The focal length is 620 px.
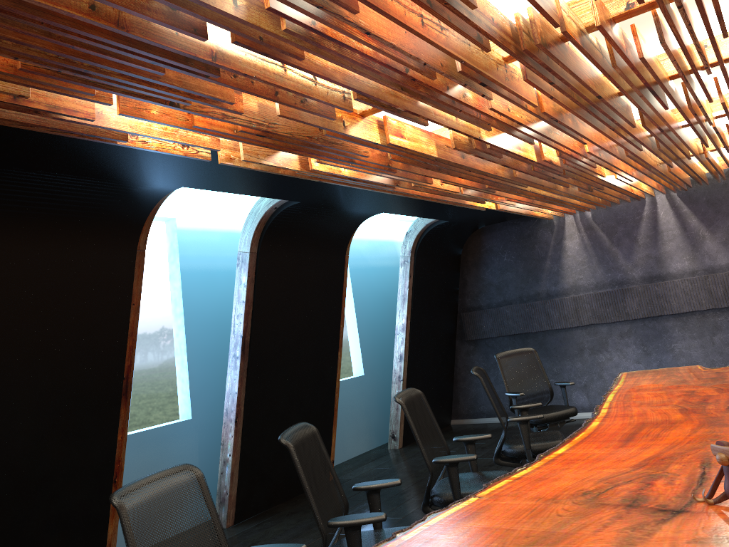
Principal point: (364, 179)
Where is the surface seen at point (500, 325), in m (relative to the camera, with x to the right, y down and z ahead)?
(2.16, 2.33, 9.96)

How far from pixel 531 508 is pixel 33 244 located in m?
3.79

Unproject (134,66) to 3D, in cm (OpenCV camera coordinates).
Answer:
(-98, -48, 265)

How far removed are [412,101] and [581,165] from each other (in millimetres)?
2873

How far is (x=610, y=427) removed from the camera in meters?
4.22

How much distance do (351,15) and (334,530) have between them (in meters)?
2.69

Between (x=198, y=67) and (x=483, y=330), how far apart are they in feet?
27.4

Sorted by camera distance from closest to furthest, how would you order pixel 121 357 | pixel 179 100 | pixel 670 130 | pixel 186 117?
pixel 179 100 → pixel 186 117 → pixel 121 357 → pixel 670 130

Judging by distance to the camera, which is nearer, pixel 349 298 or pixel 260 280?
pixel 260 280

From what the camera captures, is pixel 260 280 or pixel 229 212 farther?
pixel 229 212

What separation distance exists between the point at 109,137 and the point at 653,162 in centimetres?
547

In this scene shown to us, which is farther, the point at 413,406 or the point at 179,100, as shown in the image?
the point at 413,406

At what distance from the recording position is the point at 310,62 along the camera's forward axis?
9.75ft

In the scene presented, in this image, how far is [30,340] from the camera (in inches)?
181

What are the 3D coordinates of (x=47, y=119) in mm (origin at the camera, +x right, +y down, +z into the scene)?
(-1600, -305, 3151)

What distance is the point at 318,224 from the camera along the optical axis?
7108 mm

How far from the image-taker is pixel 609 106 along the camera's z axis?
4.24m

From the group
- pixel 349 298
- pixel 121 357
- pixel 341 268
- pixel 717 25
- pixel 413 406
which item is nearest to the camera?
pixel 413 406

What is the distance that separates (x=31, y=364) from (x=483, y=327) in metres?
7.12

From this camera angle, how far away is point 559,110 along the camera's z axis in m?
4.46

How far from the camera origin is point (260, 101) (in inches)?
146

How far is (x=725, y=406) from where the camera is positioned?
14.3ft

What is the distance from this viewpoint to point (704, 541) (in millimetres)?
2157
